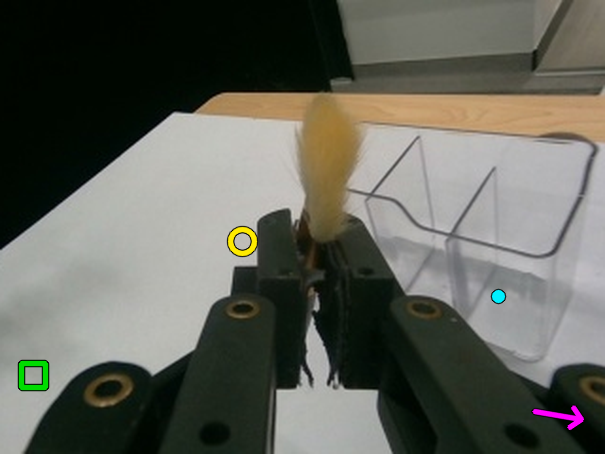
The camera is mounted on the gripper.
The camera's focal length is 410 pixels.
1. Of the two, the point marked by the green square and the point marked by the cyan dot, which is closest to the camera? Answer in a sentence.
Of the point marked by the green square and the point marked by the cyan dot, the camera is closer to the point marked by the cyan dot.
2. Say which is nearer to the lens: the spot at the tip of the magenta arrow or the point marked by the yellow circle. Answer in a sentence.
When the spot at the tip of the magenta arrow and the point marked by the yellow circle are compared by distance to the camera, the closer is the spot at the tip of the magenta arrow.
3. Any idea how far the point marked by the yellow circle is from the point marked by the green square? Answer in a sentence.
The direct distance between the point marked by the yellow circle and the point marked by the green square works out to 216 mm.
